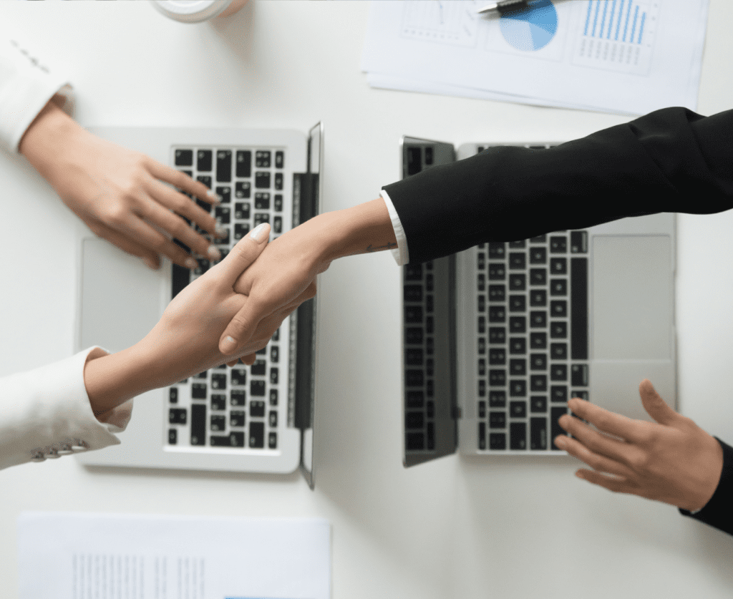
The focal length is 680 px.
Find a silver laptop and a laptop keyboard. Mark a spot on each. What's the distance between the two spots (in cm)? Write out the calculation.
Silver laptop: pixel (140, 299), depth ≈ 65.9 cm
Laptop keyboard: pixel (270, 373), depth ≈ 65.1 cm
Gap in the image plane ≈ 14.6 cm
Depth gap = 65.9 - 65.1 = 0.8 cm
Distance = √(gap in the image plane² + depth gap²) = √(14.6² + 0.8²) = 14.6 cm
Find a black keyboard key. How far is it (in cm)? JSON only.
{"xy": [579, 308], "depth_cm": 64.2}
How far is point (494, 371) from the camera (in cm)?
64.8
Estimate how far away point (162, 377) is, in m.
0.552
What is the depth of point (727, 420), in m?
0.651
